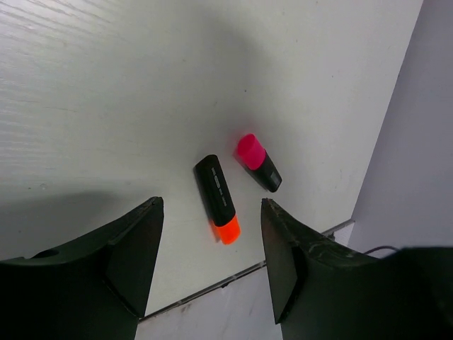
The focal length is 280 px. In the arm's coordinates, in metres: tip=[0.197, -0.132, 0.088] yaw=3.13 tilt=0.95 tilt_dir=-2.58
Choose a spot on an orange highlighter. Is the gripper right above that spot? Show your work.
Orange highlighter: at (216, 196)
Going straight down, the gripper lands at: (130, 166)
Offset right in the picture ~ 0.075 m
Offset up in the picture ~ -0.051 m
Picture right, in the arm's axes = (cos(yaw), sin(yaw)) = (cos(3.13), sin(3.13)) = (-1.000, 0.012)
Picture up, in the arm's axes = (-sin(yaw), cos(yaw)) = (-0.012, -1.000)
Move = offset right * picture right + offset up * picture up = 0.075 * (-1.000, 0.012) + (-0.051) * (-0.012, -1.000) = (-0.074, 0.052) m
New position = tip + move = (0.197, -0.132) + (-0.074, 0.052) = (0.123, -0.080) m
Length of the move = sqrt((-0.074)**2 + 0.052**2) = 0.090 m
Lined up (within 0.02 m)? 0.090 >= 0.02, so no
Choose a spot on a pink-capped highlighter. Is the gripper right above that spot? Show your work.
Pink-capped highlighter: at (250, 151)
Going straight down, the gripper lands at: (130, 166)
Offset right in the picture ~ 0.120 m
Offset up in the picture ~ -0.020 m (measured parallel to the ground, though from here the point appears above the landing spot)
Picture right, in the arm's axes = (cos(yaw), sin(yaw)) = (cos(3.13), sin(3.13)) = (-1.000, 0.012)
Picture up, in the arm's axes = (-sin(yaw), cos(yaw)) = (-0.012, -1.000)
Move = offset right * picture right + offset up * picture up = 0.120 * (-1.000, 0.012) + (-0.020) * (-0.012, -1.000) = (-0.120, 0.021) m
New position = tip + move = (0.197, -0.132) + (-0.120, 0.021) = (0.077, -0.111) m
Length of the move = sqrt((-0.120)**2 + 0.021**2) = 0.122 m
Lined up (within 0.02 m)? 0.122 >= 0.02, so no
